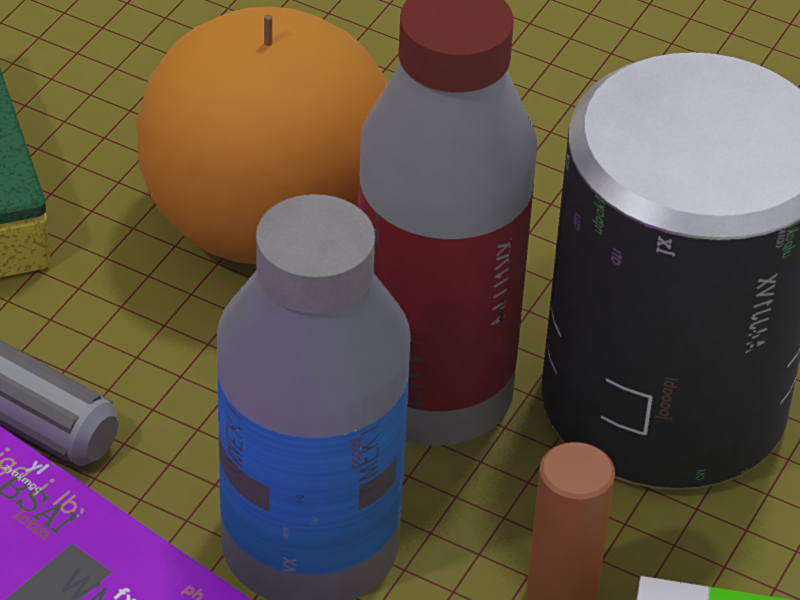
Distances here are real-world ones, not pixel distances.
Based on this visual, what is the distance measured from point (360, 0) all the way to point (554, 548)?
27.7 centimetres

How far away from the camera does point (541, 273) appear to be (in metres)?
0.843

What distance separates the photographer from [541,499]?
717mm

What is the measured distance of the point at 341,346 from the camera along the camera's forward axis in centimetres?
68.4

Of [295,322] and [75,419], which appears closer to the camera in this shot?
[295,322]

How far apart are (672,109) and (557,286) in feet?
0.206

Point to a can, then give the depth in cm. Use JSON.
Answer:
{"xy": [678, 270], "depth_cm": 71.4}

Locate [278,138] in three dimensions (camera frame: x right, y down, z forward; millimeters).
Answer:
(-36, -47, 788)

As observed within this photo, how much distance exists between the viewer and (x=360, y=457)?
0.707 m

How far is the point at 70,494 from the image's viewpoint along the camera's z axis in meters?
0.740

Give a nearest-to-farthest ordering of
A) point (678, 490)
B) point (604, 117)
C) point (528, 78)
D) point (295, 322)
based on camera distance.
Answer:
point (295, 322) → point (604, 117) → point (678, 490) → point (528, 78)

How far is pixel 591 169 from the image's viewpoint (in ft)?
2.353

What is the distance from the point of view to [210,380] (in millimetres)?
806

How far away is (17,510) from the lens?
0.735 metres

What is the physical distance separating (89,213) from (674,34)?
0.711 ft

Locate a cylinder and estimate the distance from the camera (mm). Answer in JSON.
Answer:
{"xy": [570, 523], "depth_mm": 715}

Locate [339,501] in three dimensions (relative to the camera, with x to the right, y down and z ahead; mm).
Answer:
(-16, 54, 716)

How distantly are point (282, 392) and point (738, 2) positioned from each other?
32.1 centimetres

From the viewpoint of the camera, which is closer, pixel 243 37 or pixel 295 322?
pixel 295 322
